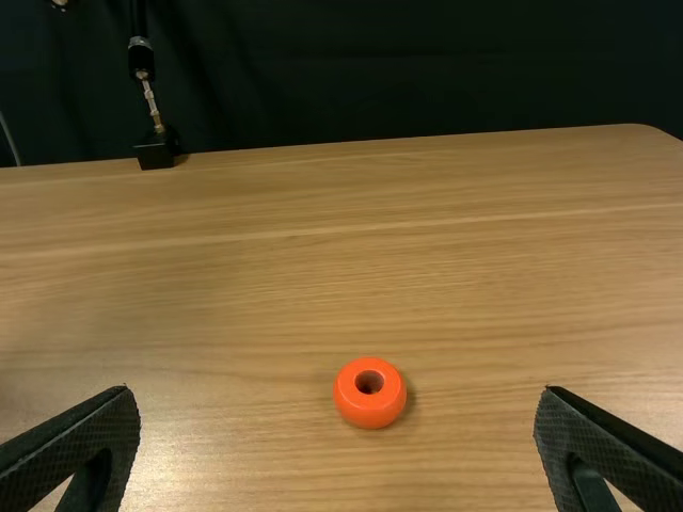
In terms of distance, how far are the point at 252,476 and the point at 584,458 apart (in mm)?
192

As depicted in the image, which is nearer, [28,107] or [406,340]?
[406,340]

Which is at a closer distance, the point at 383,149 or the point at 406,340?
the point at 406,340

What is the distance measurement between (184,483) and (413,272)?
22.8 cm

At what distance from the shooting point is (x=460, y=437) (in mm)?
234

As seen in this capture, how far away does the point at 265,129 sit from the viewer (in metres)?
0.714

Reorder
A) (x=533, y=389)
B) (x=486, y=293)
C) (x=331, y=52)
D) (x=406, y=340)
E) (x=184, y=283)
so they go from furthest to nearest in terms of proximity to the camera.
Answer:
(x=331, y=52) > (x=184, y=283) > (x=486, y=293) > (x=406, y=340) > (x=533, y=389)

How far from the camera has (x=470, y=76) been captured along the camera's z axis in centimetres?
64.7

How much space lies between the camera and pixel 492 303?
1.047 feet

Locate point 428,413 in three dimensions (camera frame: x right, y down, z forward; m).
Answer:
(0.056, 0.093, 0.248)

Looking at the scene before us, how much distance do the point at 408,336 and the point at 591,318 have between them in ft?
0.446

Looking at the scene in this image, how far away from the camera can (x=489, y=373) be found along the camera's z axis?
0.879 ft

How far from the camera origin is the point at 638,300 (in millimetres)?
312

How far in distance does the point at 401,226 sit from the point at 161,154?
13.86 inches

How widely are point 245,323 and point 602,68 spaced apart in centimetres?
66.8

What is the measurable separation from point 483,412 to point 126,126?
28.21 inches

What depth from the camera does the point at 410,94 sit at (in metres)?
0.668

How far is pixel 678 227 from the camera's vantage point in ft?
1.261

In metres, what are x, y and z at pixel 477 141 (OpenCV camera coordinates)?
(0.199, -0.163, 0.575)

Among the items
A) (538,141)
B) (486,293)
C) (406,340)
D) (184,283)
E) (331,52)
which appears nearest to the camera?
(406,340)

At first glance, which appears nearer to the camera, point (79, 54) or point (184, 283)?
point (184, 283)

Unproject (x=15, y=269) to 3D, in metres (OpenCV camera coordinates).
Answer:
(-0.309, 0.011, 0.396)

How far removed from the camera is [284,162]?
55.4cm
